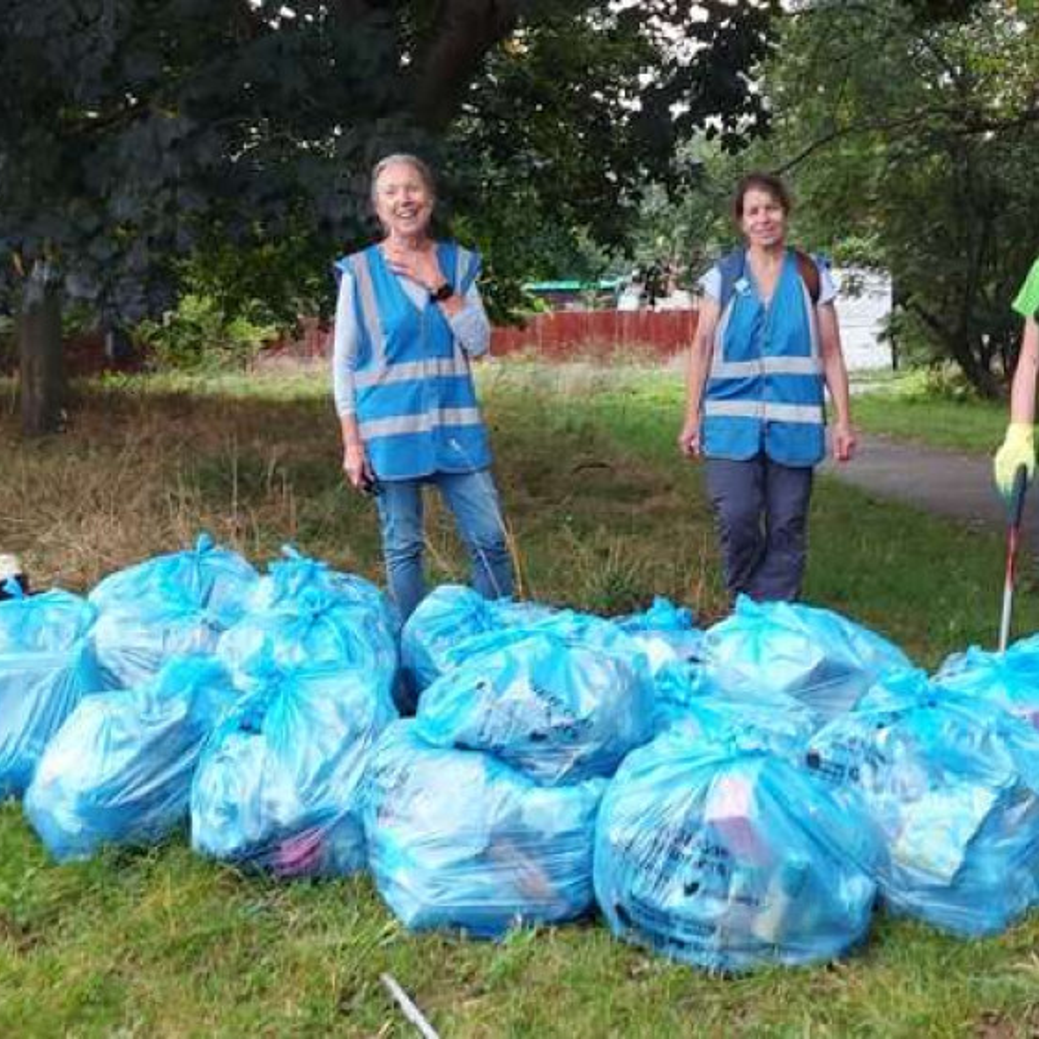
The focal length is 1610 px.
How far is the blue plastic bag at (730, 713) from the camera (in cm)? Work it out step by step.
Endpoints: (665, 698), (817, 728)
Physical span ≈ 37.7 cm
Span in the image = √((817 − 665)² + (728 − 698)²) = 155 px
Depth = focal length × physical span / span in the image = 1610 × 37.7 / 155 = 391.6 cm
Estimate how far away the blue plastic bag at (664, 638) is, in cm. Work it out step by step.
Endpoints: (646, 607), (693, 673)
Physical span ≈ 22.9 cm
Span in the image = √((693 − 646)² + (673 − 607)²) = 81 px
Depth = focal length × physical span / span in the image = 1610 × 22.9 / 81 = 455.2 cm
